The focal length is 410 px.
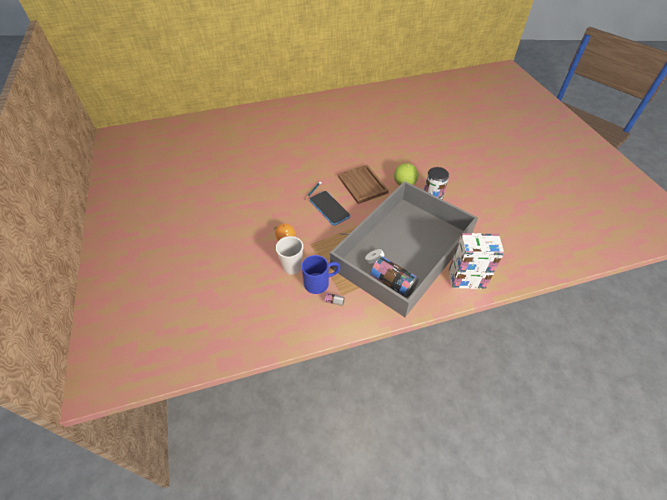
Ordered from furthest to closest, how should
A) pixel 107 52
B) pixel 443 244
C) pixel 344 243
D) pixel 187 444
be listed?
pixel 187 444 > pixel 107 52 > pixel 443 244 > pixel 344 243

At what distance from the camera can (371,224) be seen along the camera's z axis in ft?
4.135

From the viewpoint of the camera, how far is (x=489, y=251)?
40.24 inches

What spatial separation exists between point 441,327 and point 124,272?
137.4 cm

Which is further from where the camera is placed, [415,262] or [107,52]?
[107,52]

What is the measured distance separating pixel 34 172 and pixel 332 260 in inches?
32.63

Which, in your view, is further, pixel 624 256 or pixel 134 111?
pixel 134 111

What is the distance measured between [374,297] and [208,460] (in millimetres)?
1018

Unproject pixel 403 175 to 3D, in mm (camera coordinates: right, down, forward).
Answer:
(232, -248, 1358)

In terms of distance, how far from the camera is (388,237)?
1265 mm

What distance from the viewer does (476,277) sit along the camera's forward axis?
1.105 m

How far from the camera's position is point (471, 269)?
107.9 centimetres

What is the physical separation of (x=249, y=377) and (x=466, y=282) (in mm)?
1092

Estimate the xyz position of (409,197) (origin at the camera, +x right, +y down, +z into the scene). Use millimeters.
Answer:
(251, -172, 1344)

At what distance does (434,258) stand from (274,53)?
1.053 metres

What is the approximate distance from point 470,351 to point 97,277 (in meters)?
1.515

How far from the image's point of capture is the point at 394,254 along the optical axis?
4.015ft

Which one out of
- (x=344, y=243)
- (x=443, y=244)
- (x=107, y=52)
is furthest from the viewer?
(x=107, y=52)

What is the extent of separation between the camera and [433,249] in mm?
1234

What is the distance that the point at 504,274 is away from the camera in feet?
3.867

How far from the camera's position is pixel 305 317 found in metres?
1.097

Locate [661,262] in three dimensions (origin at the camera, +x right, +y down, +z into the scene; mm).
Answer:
(1732, 64, 2154)
